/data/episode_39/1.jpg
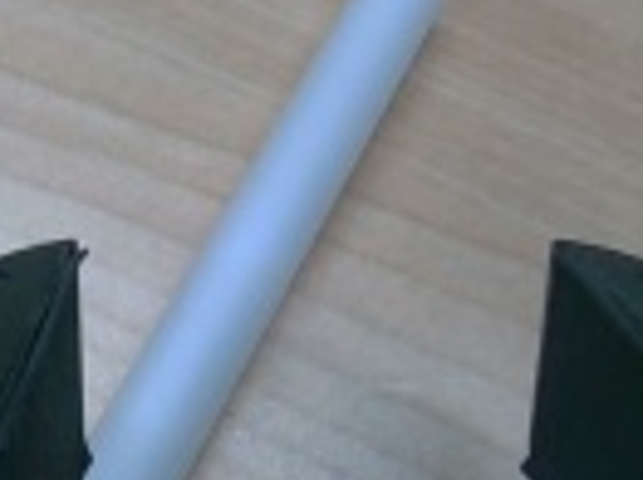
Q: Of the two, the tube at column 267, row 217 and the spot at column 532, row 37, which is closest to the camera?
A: tube at column 267, row 217
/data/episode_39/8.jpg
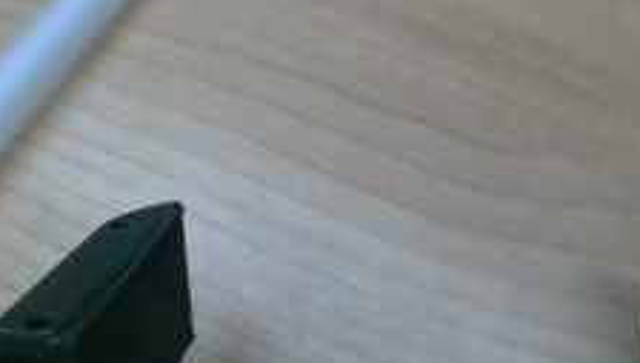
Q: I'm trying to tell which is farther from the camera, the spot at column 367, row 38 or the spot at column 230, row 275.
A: spot at column 367, row 38
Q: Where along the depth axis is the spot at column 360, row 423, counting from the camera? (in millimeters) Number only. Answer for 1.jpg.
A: 133
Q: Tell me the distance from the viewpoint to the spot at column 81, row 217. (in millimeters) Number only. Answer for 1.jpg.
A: 142
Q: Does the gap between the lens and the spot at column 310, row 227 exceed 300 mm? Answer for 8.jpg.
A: no
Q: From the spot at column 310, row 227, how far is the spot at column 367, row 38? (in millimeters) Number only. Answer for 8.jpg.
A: 47
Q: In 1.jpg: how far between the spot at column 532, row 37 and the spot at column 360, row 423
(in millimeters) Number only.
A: 64
